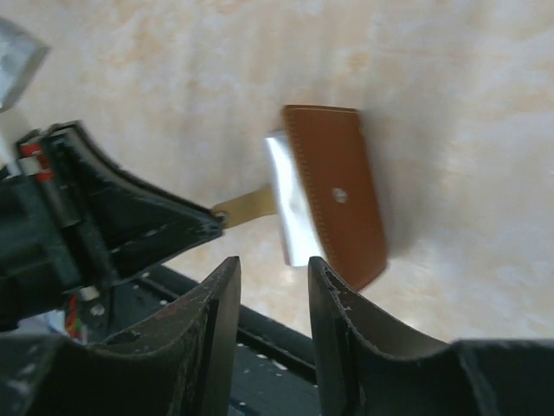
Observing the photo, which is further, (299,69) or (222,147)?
(222,147)

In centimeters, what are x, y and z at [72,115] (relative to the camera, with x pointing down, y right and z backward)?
(-10.9, -24.2, -44.6)

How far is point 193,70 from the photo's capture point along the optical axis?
33.4cm

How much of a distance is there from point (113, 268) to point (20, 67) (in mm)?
122

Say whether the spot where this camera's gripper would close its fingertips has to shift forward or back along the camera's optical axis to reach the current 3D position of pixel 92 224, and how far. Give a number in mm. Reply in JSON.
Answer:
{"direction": "forward", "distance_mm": 73}

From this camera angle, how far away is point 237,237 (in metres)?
0.327

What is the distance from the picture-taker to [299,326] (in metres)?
0.301

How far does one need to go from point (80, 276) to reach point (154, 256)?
5.0cm

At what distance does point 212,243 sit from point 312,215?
0.170 meters

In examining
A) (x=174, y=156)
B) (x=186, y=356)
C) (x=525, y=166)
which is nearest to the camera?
(x=186, y=356)

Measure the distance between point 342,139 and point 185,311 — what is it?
16.7 cm

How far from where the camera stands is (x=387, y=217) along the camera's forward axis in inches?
9.96

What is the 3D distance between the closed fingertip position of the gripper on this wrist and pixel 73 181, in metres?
0.135

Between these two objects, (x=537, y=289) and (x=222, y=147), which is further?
(x=222, y=147)

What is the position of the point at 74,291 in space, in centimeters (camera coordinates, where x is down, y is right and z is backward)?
(4.9, -11.8, -21.9)

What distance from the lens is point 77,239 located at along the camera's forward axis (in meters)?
0.222

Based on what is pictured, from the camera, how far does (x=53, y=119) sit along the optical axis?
0.468 meters

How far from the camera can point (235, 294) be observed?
0.124m

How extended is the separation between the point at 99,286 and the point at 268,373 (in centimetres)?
16.5

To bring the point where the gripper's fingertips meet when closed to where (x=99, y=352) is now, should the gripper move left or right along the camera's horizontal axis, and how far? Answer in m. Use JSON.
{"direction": "left", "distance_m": 0.018}

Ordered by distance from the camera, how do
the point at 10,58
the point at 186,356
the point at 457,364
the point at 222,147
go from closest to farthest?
1. the point at 457,364
2. the point at 186,356
3. the point at 10,58
4. the point at 222,147

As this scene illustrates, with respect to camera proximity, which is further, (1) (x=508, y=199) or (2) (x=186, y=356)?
(1) (x=508, y=199)

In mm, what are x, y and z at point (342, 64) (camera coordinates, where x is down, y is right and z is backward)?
(-100, 46, -260)

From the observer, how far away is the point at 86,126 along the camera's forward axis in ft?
1.414

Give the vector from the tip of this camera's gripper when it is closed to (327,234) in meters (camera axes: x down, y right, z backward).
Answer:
(-0.008, 0.028, -0.048)

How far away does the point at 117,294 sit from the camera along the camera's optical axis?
43.0 cm

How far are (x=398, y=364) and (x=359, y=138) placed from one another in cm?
22.0
